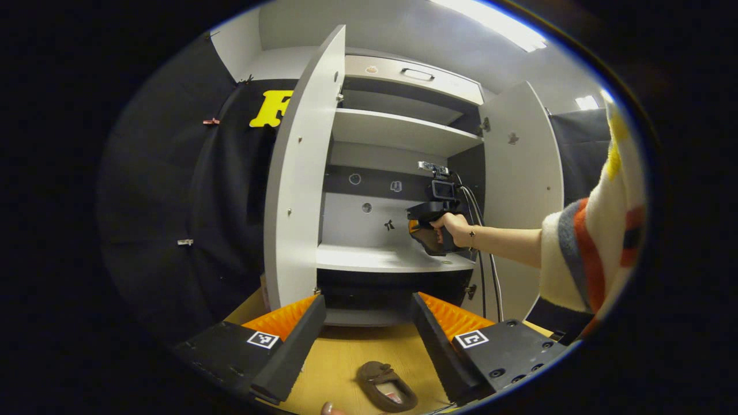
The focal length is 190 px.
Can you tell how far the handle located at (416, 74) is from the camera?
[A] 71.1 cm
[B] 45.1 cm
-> B
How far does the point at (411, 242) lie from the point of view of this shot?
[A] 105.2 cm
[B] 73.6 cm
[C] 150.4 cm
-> B
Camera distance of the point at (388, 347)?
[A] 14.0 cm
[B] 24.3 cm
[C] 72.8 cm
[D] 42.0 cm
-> D
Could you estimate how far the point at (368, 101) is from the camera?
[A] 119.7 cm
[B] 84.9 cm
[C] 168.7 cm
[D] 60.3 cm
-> D
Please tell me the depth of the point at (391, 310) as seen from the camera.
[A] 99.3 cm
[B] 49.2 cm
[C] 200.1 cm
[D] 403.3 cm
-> B
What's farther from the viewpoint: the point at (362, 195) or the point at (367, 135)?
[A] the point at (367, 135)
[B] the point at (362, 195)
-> B
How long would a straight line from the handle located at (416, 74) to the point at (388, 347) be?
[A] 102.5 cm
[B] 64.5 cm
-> A
